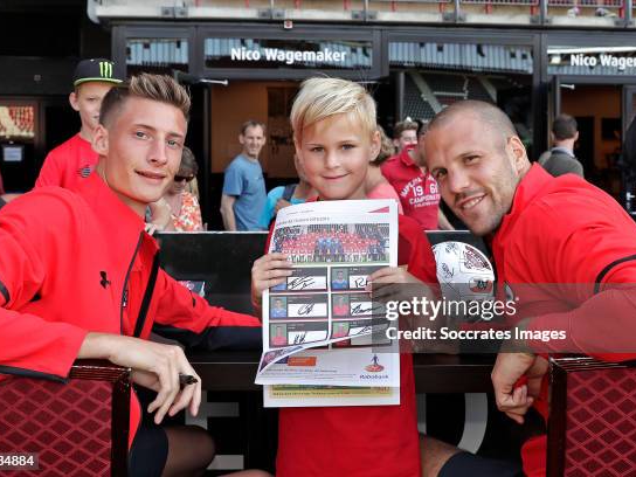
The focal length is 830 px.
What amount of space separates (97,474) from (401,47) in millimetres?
9388

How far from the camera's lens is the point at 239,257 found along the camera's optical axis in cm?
403

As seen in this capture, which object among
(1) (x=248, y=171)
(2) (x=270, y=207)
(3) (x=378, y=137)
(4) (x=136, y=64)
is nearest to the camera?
(3) (x=378, y=137)

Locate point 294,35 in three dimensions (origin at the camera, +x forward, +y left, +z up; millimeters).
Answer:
(10216, 296, 2500)

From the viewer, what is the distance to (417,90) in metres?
10.5

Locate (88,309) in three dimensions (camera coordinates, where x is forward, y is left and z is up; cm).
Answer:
(188, 52, -16)

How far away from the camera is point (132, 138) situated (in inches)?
87.8

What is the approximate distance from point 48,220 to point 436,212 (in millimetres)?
5000

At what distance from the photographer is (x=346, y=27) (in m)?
10.3

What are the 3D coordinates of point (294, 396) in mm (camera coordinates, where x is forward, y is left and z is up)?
(2046, 59, -391)

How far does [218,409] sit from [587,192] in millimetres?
1605

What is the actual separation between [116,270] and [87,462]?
548 mm

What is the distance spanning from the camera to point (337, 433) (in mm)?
2083

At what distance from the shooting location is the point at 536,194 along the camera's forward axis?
6.46 ft

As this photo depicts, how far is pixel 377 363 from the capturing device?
1990 mm

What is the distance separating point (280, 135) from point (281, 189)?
536cm

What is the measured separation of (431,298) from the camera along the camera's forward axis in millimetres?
2072

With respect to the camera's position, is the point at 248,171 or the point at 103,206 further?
the point at 248,171

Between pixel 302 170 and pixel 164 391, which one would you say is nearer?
pixel 164 391

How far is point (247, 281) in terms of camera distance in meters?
4.00

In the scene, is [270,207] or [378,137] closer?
[378,137]

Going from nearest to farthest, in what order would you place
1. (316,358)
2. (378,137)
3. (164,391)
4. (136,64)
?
(164,391), (316,358), (378,137), (136,64)

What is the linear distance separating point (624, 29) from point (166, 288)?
996 cm
